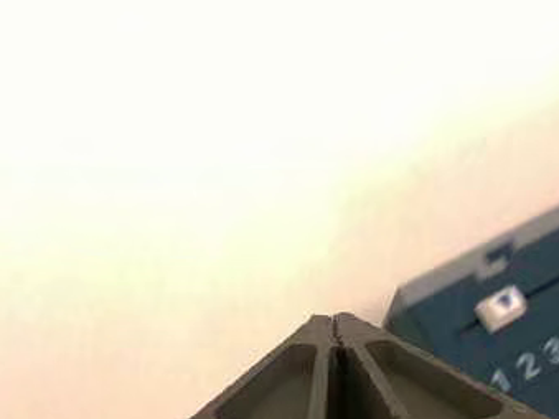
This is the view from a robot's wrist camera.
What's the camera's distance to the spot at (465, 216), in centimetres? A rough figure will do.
46 centimetres
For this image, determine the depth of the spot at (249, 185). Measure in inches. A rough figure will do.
19 inches
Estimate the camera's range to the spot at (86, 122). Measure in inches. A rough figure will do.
20 inches
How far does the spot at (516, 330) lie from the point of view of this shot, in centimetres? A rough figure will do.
34 centimetres
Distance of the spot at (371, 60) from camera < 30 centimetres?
No
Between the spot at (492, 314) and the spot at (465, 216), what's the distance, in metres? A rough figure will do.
0.13 metres
